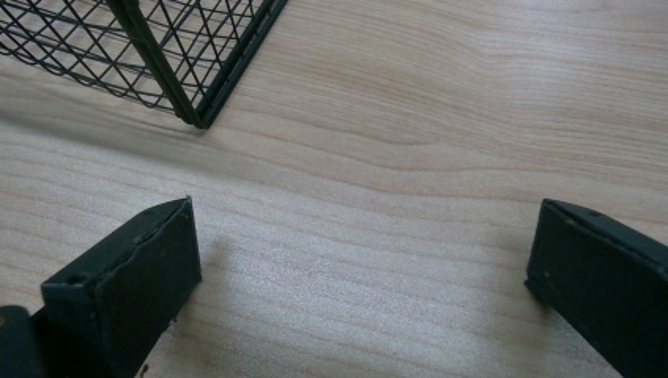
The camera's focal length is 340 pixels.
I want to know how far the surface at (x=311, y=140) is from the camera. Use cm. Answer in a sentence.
Along the camera's viewing axis, the surface at (x=311, y=140) is 11.5 centimeters out.
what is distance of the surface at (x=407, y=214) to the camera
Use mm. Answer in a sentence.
The distance from the camera to the surface at (x=407, y=214) is 103 millimeters.
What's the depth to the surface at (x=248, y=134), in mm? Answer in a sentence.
Along the camera's viewing axis, the surface at (x=248, y=134) is 116 millimeters out.
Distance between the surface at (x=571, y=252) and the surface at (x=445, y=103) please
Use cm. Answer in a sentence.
The segment joining the surface at (x=571, y=252) and the surface at (x=445, y=103) has a length of 6.8 centimeters.
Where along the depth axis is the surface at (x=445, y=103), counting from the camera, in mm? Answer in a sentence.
The surface at (x=445, y=103) lies at roughly 123 millimeters from the camera.
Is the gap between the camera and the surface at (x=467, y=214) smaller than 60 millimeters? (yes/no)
no
